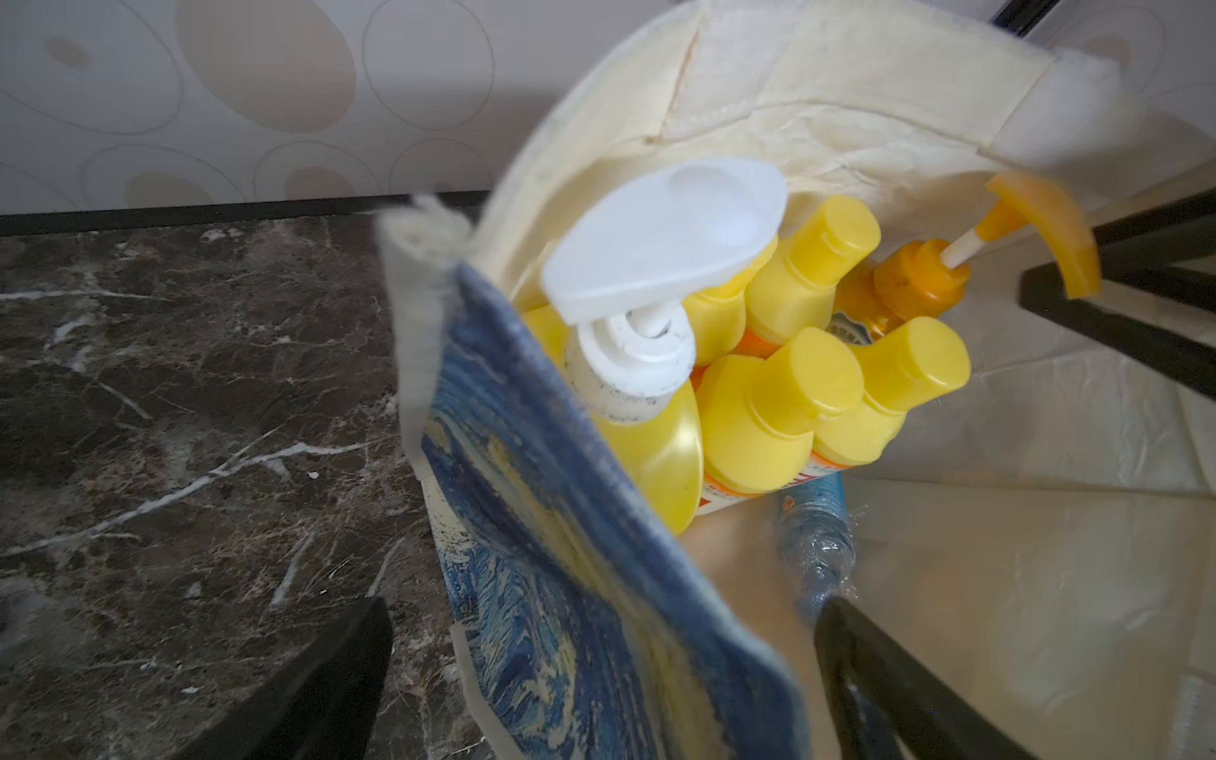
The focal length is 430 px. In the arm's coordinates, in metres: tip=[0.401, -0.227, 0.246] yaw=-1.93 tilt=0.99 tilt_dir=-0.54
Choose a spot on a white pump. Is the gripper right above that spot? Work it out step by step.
White pump: at (658, 243)
Where the gripper would land: (603, 619)
Gap right in the image ≈ -0.004 m
Gap up in the image ≈ 0.053 m
Image right, in the arm's axes = (cos(yaw), sin(yaw)) = (cos(-1.93), sin(-1.93)) = (-0.352, -0.936)
Image up, in the arm's axes = (-sin(yaw), cos(yaw)) = (0.936, -0.352)
Move = gap right × image right + gap up × image up = -0.004 × (-0.352, -0.936) + 0.053 × (0.936, -0.352) = (0.051, -0.015) m
Target = tip + move = (0.401, -0.227) + (0.051, -0.015) = (0.452, -0.242) m
Distance to move = √(0.051² + (-0.015)²) = 0.053 m
Lined up (within 0.02 m)? 0.053 ≥ 0.02, so no
